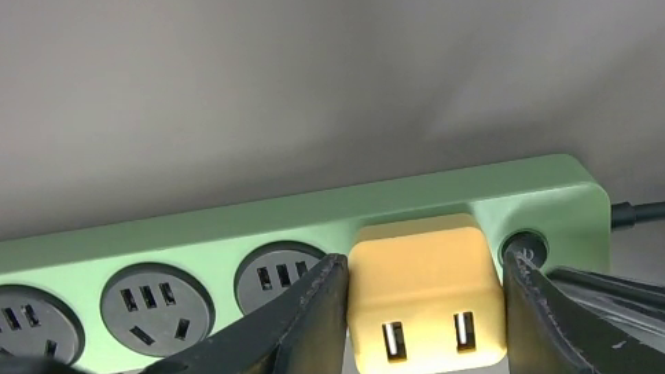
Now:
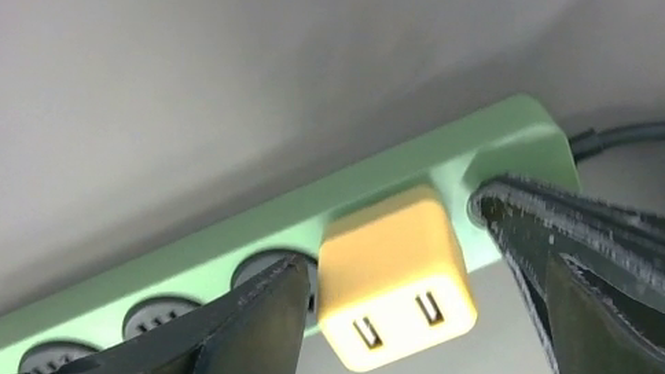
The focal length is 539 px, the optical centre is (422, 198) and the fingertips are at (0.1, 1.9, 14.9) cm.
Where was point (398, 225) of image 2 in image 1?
[438, 244]
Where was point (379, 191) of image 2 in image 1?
[416, 211]
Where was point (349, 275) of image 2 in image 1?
[383, 280]
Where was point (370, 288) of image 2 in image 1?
[407, 295]
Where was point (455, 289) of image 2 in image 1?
[494, 316]
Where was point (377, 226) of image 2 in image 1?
[415, 241]
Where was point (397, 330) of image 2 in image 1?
[424, 346]
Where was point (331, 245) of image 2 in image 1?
[363, 250]
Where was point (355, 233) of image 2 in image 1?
[390, 243]
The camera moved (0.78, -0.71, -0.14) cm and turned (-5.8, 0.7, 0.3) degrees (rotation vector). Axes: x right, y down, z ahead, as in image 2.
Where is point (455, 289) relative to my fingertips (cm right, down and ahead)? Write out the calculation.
Same point in image 1: (494, 316)
Lens distortion: small
With the camera's turn undone = (494, 316) rotated by (5.8, -0.7, -0.3) degrees = (487, 259)
Disparity in x = 487 - 455 = 32 px
Pixels from centre = 487 - 422 = 65 px
Depth = (focal length * move right - pixels from centre * move ahead) / disparity = (539 * 0.78 - 65 * (-0.14)) / 32 = (420.42 - (-9.1)) / 32 = 429.52 / 32 = 13.4 cm
Right of the camera = (x - centre x) * depth / focal length = (455 - 422) * 13.4 / 539 = 0.8 cm
Down from the camera = (y - centre y) * depth / focal length = (289 - 198) * 13.4 / 539 = 2.3 cm
Offset = (right, down, depth) - fingertips = (0.8, 2.3, 13.4) - (0.1, 1.9, 14.9) = (0.7, 0.4, -1.5) cm
Would closing now pinch that exact spot? yes
